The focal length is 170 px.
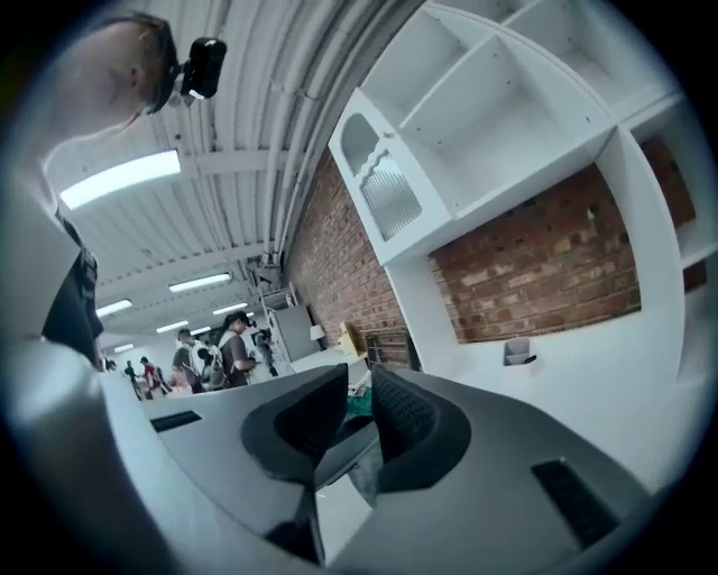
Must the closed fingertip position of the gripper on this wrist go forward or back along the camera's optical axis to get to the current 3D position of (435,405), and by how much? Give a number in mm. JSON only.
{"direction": "back", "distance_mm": 46}

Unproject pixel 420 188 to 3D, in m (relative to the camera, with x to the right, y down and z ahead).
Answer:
(0.156, -0.245, 0.387)

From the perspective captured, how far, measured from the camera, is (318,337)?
2.28 metres

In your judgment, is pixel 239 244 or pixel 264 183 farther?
pixel 239 244

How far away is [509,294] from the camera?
0.51 m

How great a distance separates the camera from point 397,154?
405 millimetres

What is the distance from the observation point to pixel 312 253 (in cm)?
200.6

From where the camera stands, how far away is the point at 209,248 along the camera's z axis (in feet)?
7.73

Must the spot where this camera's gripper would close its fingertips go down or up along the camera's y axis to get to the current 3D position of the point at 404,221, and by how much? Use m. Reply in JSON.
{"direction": "up", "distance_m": 0.234}

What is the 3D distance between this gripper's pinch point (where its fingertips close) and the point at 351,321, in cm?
151.5

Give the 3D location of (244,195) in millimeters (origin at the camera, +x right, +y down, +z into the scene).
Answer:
(-1475, -1129, 1791)

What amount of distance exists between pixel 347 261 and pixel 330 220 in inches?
16.64

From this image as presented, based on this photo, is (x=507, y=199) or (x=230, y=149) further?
(x=230, y=149)

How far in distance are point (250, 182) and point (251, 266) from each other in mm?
2059

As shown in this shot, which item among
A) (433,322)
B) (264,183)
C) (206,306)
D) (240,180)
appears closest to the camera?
(433,322)

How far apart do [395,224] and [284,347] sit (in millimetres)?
2376

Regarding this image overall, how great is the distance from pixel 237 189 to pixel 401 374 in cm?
247.2

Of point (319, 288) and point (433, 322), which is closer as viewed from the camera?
point (433, 322)

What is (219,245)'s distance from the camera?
95.40 inches

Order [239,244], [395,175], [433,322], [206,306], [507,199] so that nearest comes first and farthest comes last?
[507,199] → [395,175] → [433,322] → [239,244] → [206,306]

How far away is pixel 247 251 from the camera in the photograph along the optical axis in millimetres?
2839

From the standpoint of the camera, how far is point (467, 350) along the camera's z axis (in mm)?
610

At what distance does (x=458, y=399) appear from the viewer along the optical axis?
6.3cm

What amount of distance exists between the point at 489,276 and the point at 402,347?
72.6cm

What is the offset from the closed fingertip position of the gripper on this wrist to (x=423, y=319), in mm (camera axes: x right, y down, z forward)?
(248, 80, 497)

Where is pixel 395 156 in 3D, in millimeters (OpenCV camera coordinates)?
(104, -364, 414)

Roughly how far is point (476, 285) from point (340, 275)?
1.14 metres
